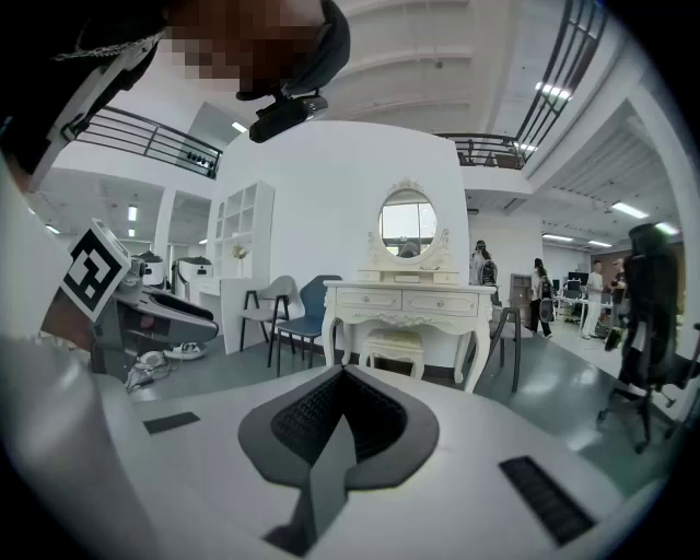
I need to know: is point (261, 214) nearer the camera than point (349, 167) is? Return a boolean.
False

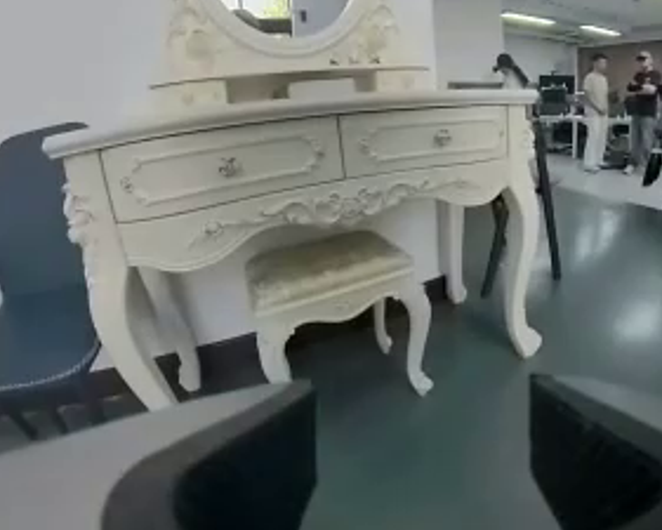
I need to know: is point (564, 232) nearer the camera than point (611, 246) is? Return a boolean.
False

